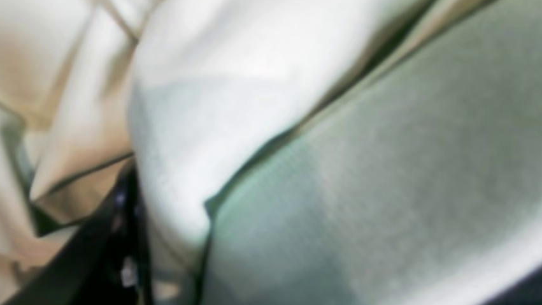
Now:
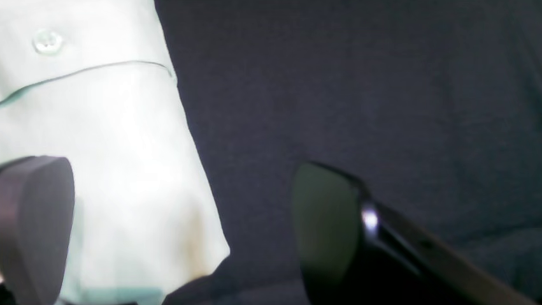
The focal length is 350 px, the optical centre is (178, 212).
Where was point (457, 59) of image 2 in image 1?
out of view
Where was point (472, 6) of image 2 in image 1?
out of view
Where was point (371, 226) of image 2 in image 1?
moved
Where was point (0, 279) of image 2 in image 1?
on the gripper
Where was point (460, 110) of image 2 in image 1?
out of view
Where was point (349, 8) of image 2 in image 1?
out of view
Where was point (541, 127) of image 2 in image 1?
out of view
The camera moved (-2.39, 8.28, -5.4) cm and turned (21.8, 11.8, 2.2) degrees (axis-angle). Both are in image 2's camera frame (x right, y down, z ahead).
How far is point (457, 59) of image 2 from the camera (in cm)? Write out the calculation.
Same point in image 1: out of view, so can't triangulate
Estimated depth ≈ 24.3 cm
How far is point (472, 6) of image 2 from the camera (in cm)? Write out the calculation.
Same point in image 1: out of view, so can't triangulate
Estimated depth ≈ 24.4 cm
